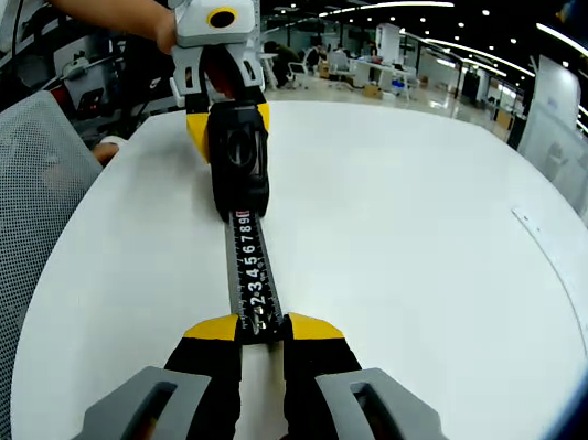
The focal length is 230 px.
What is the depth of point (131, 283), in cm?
14.4
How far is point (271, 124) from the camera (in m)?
0.406
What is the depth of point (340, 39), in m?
4.662
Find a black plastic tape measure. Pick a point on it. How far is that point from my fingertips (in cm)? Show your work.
Where the fingertips would meet: pixel (271, 303), depth ≈ 12.5 cm
Black plastic tape measure: pixel (259, 312), depth ≈ 11.2 cm
Ahead = object depth − fingertip depth = 11.2 − 12.5 = -1.3 cm
Right of the fingertips ≈ -0.7 cm
Down from the fingertips ≈ -0.1 cm
Straight-line distance = √(ahead² + right² + down²) = √((-1.3)² + (-0.7)² + (-0.1)²) = 1.5 cm
